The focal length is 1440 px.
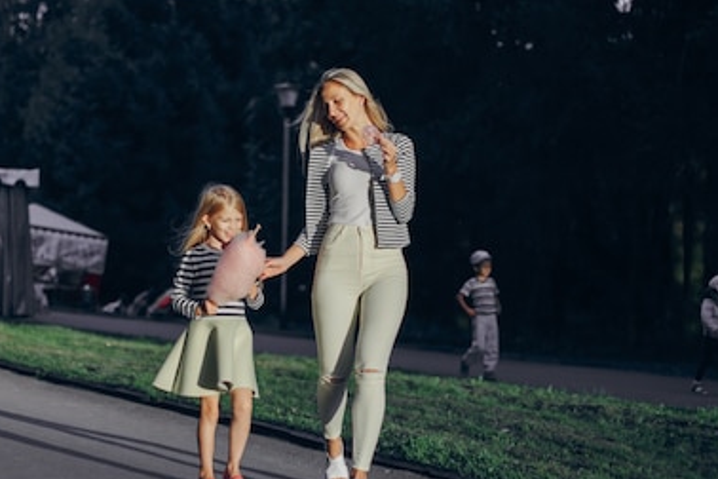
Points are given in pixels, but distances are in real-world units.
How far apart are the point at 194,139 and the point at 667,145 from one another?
24.1m

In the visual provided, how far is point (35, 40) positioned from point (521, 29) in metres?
36.6

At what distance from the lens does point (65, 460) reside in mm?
8337

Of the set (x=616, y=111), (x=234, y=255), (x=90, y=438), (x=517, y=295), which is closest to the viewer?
(x=234, y=255)

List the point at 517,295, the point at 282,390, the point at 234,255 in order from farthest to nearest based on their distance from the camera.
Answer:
the point at 517,295, the point at 282,390, the point at 234,255

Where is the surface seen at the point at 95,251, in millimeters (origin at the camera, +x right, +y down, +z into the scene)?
(-8124, 383, 44290)

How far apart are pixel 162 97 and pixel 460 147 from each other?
70.5 feet

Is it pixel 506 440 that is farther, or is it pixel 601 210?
pixel 601 210

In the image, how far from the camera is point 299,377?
15104 millimetres

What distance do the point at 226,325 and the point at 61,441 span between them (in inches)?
91.5

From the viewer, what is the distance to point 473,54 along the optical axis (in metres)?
27.0

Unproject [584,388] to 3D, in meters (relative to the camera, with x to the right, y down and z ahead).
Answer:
(2.46, 1.63, 15.92)

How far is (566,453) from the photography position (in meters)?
9.52

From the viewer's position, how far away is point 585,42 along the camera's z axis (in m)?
23.6

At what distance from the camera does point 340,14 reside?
28558 millimetres

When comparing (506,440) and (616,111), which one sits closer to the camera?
(506,440)

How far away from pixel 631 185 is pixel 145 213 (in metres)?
25.0

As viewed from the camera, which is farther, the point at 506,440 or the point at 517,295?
the point at 517,295

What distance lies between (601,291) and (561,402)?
1665cm

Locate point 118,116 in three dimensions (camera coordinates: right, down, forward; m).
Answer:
(-7.76, -3.96, 46.33)

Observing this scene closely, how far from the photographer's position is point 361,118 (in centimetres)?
702

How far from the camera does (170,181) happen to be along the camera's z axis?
4663cm

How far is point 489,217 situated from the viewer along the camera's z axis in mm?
27173
